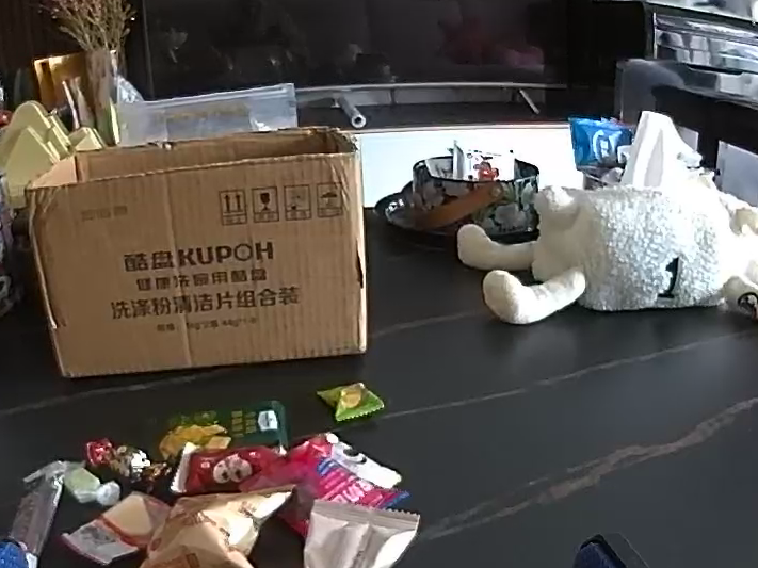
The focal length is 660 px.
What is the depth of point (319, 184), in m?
0.42
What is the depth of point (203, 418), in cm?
41.3
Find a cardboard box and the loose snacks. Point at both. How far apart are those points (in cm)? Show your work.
Cardboard box: at (202, 258), depth ≈ 44.2 cm
Loose snacks: at (250, 514), depth ≈ 29.9 cm
Offset in the image plane ≈ 14.3 cm
Depth offset = 44.2 - 29.9 = 14.3 cm
Total distance = √(offset in the image plane² + depth offset²) = √(14.3² + 14.3²) = 20.2 cm
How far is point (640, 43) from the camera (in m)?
1.38
